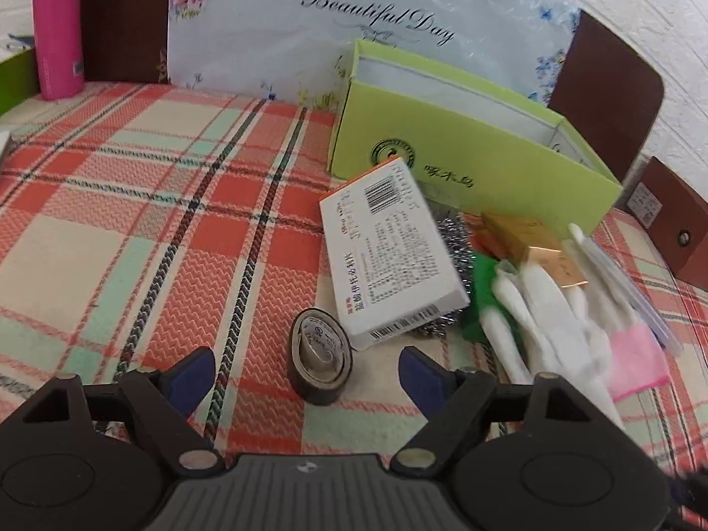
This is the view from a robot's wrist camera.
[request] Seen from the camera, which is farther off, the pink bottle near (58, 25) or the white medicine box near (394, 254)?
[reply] The pink bottle
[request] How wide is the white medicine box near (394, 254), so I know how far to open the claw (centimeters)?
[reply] 6.5 centimeters
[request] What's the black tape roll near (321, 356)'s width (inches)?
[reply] 1.2 inches
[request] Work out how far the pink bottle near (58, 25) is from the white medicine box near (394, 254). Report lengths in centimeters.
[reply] 44.4 centimeters
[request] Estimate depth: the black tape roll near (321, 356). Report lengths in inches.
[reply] 6.7 inches
